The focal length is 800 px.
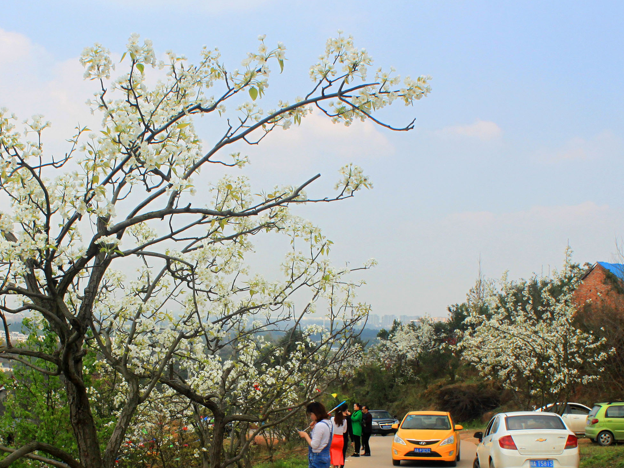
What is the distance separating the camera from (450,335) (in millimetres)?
57915

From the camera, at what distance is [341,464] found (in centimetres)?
1773

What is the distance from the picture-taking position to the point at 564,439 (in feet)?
47.2

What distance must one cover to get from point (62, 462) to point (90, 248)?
1.43 meters

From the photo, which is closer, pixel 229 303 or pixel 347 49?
pixel 347 49

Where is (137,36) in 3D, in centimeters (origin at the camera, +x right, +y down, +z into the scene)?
(-116, -130, 536)

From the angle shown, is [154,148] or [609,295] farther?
[609,295]

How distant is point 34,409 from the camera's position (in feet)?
30.0

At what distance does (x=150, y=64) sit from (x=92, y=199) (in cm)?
110

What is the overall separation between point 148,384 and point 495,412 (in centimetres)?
3934

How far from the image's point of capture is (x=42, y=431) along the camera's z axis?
891 cm

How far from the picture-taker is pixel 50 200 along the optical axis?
4.91 metres

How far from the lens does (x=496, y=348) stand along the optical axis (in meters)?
36.3

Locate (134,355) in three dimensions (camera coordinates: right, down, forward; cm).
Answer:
(-206, 141, 908)

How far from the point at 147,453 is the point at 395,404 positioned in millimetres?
47555

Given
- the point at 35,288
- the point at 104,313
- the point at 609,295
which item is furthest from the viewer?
the point at 609,295

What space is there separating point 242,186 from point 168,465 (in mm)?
6933

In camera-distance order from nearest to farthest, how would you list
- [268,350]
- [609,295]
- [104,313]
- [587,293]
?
[104,313] → [268,350] → [609,295] → [587,293]

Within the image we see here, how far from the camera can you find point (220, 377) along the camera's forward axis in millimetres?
10915

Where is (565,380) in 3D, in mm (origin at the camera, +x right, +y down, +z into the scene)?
(9778, 5721, 31241)

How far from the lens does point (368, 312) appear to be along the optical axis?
13192 millimetres

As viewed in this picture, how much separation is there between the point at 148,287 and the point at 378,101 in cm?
244
